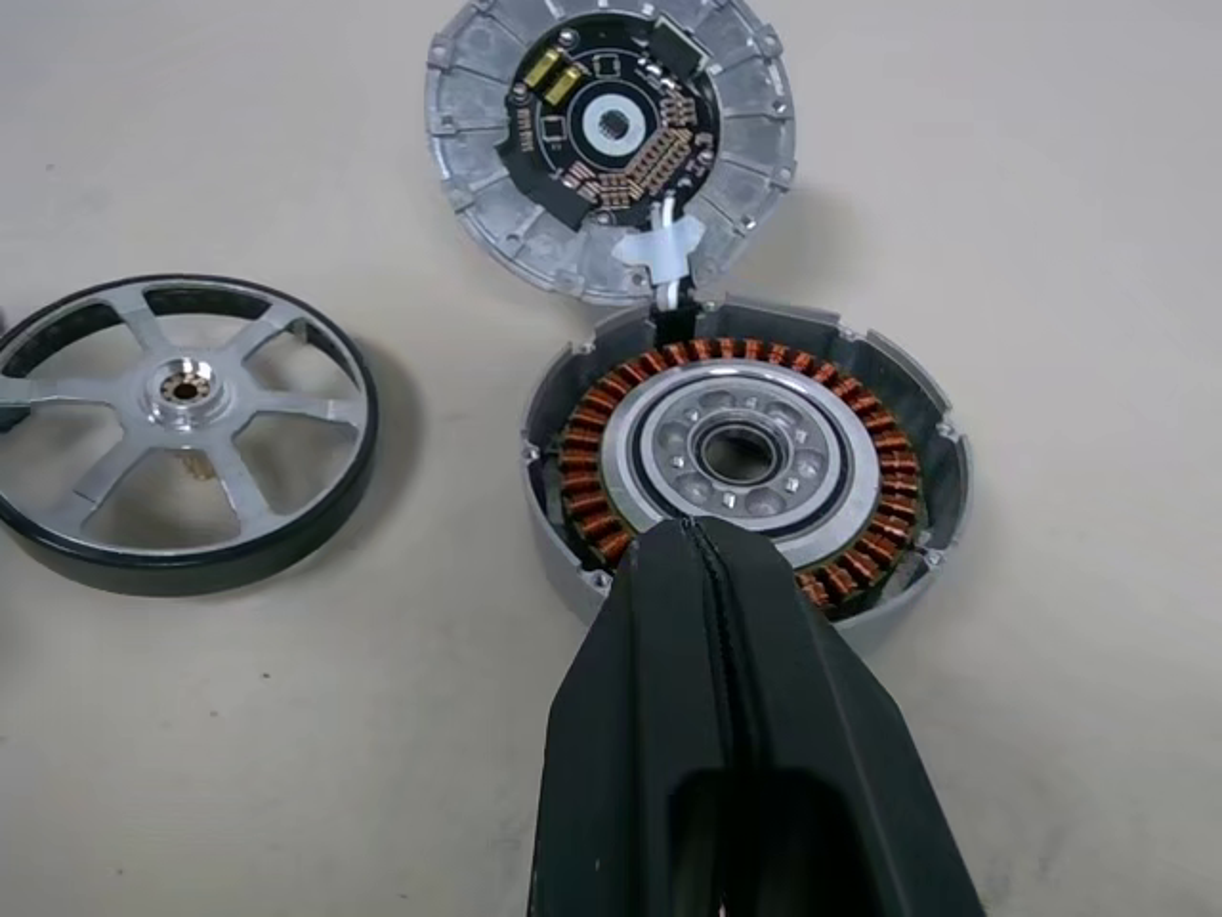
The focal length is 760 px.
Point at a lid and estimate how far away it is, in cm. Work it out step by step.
Pixel: (613, 138)
Edge pixels: (434, 153), (793, 153)
Size in pixels = 793 - 434 = 359 px
Actual size: about 9.0 cm
Distance = focal length * actual size / size in pixels = 760 * 9.0 / 359 = 19.1 cm
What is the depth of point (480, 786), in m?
0.141
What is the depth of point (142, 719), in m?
0.147
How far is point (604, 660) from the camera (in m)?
0.070
